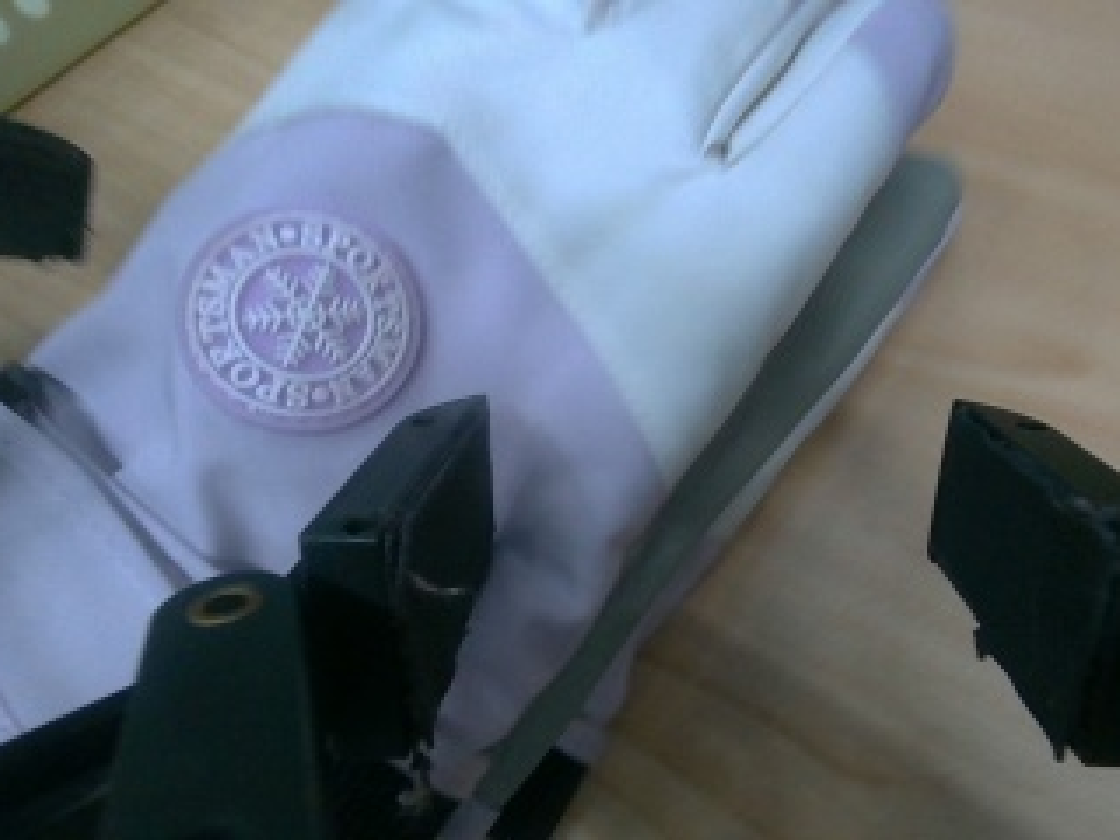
[request] how wide would u say the round snowflake badge is
In m, please.
[reply] 0.026
[request] please estimate depth for the glove at [523, 204]
In m, please.
[reply] 0.094
[request] Estimate depth: the round snowflake badge. In m, please.
[reply] 0.087
